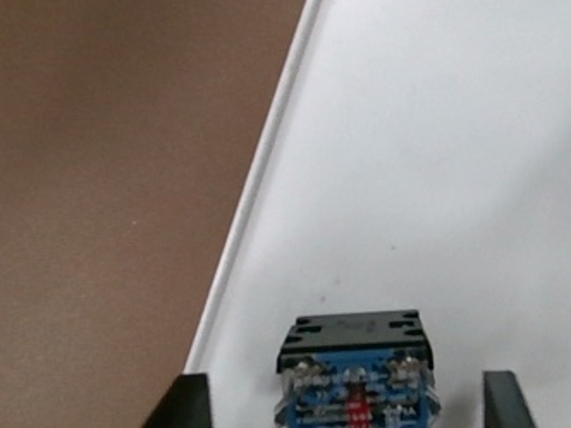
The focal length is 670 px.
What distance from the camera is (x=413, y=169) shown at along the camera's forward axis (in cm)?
17.2

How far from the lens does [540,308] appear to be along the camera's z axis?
0.17 metres

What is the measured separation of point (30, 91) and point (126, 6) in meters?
0.05

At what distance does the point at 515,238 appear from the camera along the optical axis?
6.69 inches

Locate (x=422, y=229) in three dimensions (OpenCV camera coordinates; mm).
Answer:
(36, 4, 174)

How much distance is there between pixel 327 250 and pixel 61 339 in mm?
150

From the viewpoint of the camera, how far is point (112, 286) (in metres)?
0.28

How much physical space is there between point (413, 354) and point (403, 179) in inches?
1.81

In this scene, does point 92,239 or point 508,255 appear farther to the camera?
point 92,239

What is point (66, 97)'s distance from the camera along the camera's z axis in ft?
0.88

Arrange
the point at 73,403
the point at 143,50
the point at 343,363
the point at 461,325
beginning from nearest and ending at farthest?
1. the point at 343,363
2. the point at 461,325
3. the point at 143,50
4. the point at 73,403

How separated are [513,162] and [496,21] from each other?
0.04 meters

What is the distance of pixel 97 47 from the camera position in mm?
261

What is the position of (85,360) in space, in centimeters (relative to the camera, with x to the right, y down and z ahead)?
(-7.8, 5.7, 28.5)

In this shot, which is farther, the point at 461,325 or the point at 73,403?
the point at 73,403

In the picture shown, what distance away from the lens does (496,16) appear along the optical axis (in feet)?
0.53

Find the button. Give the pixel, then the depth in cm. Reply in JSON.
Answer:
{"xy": [353, 421], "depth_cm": 15.1}

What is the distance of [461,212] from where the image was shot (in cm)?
17.2
